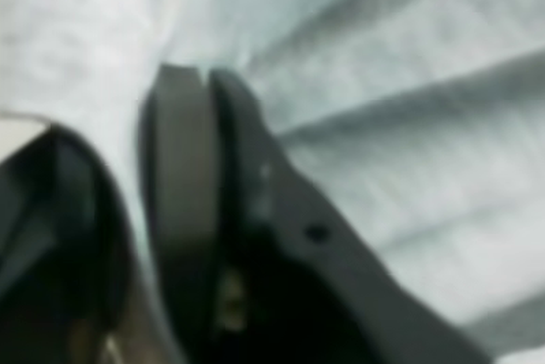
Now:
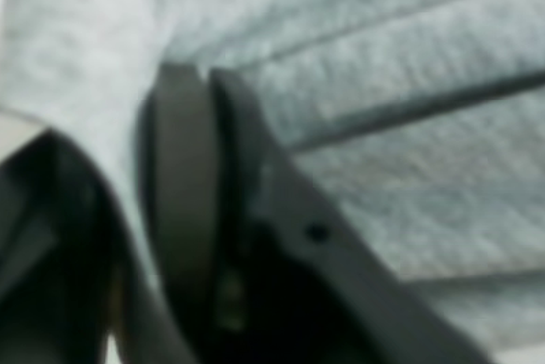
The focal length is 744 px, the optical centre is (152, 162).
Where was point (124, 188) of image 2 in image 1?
moved
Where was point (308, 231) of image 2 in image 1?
on the gripper
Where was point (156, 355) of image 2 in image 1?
on the gripper
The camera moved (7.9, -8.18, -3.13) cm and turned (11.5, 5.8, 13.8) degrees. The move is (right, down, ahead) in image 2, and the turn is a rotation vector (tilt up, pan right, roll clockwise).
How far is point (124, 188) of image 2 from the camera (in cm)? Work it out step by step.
In image 1: it moved, so can't triangulate
Depth by eye ≈ 9.5 cm
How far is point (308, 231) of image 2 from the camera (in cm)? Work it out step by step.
In image 1: it moves with the camera, so can't triangulate
Depth by eye ≈ 8.7 cm
